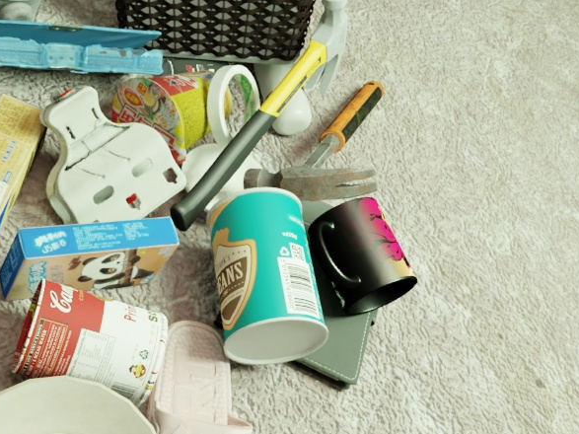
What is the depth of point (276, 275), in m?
0.841
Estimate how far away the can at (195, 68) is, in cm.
108.6
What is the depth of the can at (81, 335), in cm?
80.9
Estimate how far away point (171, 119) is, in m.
0.956
